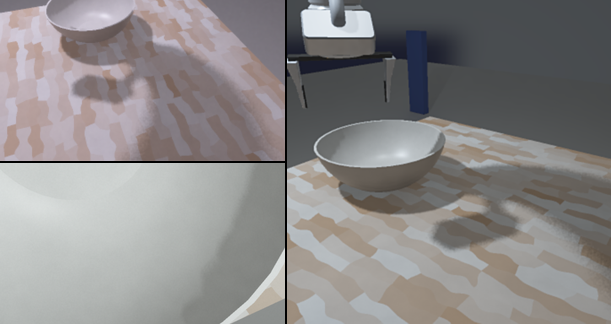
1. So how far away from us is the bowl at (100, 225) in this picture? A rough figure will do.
Approximately 24 cm
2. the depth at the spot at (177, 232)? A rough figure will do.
Approximately 23 cm
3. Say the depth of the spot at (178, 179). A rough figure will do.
Approximately 22 cm
